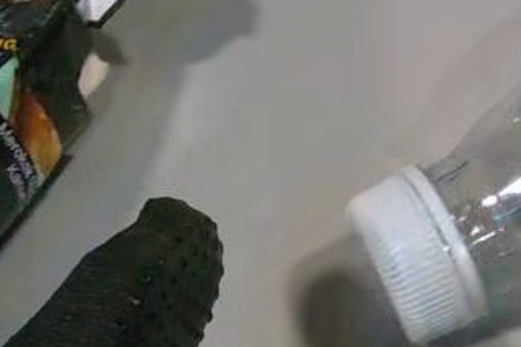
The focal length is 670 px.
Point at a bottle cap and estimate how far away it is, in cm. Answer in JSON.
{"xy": [402, 218], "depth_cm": 12.8}
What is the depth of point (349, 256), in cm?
15.9
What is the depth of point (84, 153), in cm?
18.1
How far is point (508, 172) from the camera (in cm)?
13.0
